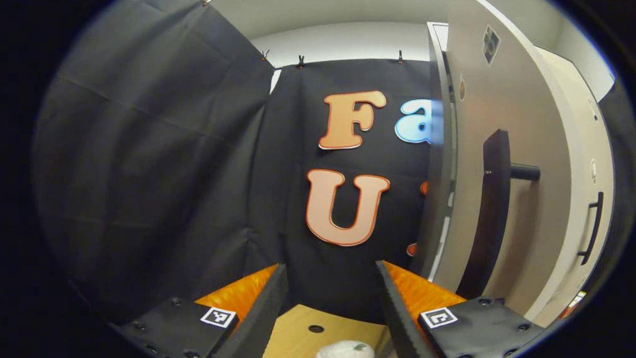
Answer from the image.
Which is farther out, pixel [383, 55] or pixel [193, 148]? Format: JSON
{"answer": "pixel [383, 55]"}
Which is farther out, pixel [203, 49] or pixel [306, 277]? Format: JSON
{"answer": "pixel [306, 277]"}
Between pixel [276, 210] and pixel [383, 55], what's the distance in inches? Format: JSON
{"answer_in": 43.3}
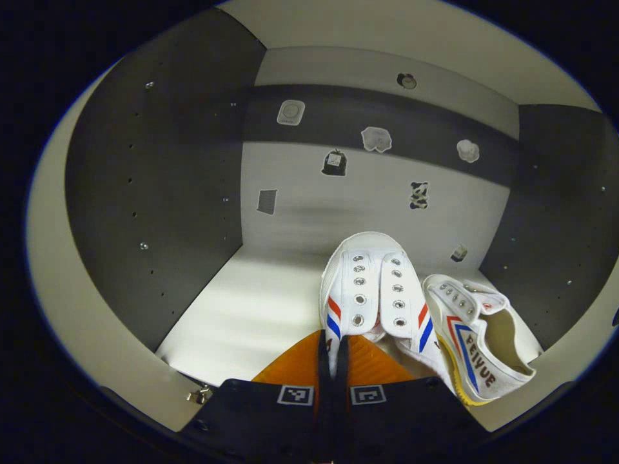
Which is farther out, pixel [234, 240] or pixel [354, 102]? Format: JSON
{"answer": "pixel [234, 240]"}
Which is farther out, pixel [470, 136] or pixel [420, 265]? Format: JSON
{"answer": "pixel [420, 265]"}
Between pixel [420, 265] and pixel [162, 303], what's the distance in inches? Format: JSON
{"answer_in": 15.8}
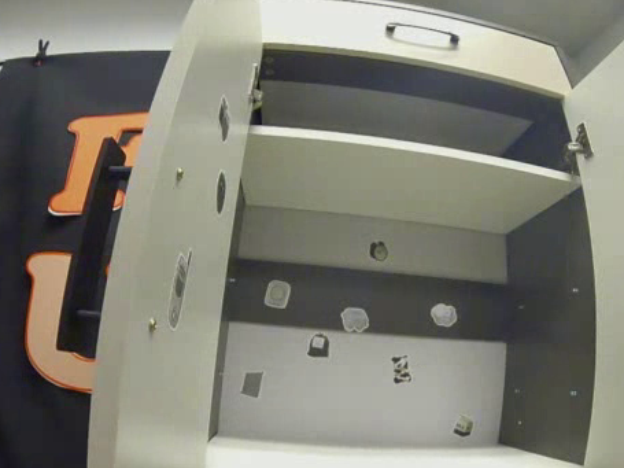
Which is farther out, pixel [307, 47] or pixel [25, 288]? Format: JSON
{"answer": "pixel [25, 288]"}
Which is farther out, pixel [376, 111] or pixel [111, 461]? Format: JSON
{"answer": "pixel [376, 111]"}
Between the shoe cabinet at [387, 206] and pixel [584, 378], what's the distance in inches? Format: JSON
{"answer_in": 14.5}
